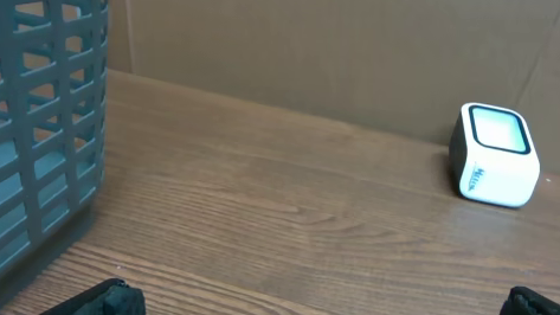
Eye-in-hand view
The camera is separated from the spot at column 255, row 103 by 65 cm.
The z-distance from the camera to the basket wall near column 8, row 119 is 23 cm.
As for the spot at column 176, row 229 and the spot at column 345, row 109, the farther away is the spot at column 345, row 109.
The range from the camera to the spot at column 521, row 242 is 40 cm.
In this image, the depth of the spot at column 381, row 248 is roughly 37 cm.
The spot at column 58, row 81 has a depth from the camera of 25 cm.
